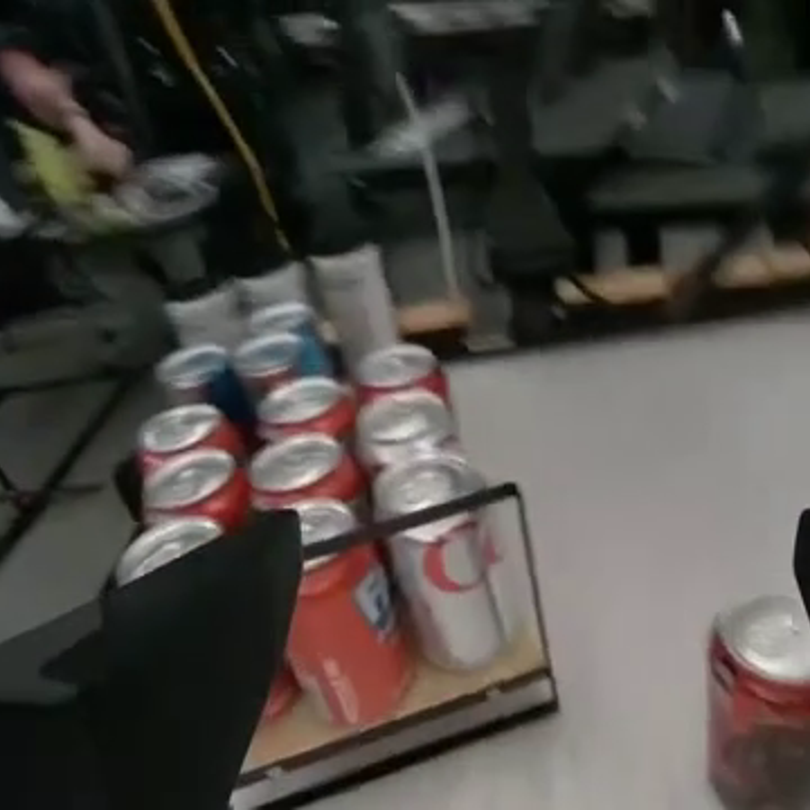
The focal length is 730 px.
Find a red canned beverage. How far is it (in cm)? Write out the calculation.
Position in the image: (194, 487)
Opposite edges: (145, 490), (248, 490)
Apparent size = 248 - 145 = 103 px
Physical size ≈ 5.8 cm
Distance from the camera = focal length · physical size / apparent size = 730 · 5.8 / 103 = 41.1 cm
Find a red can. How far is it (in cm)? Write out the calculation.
Position in the image: (401, 367)
Opposite edges: (356, 374), (444, 374)
Apparent size = 444 - 356 = 88 px
Physical size ≈ 5.8 cm
Distance from the camera = focal length · physical size / apparent size = 730 · 5.8 / 88 = 48.1 cm
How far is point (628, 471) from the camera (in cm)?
61.8
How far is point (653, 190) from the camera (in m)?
1.02
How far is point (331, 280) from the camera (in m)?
0.61
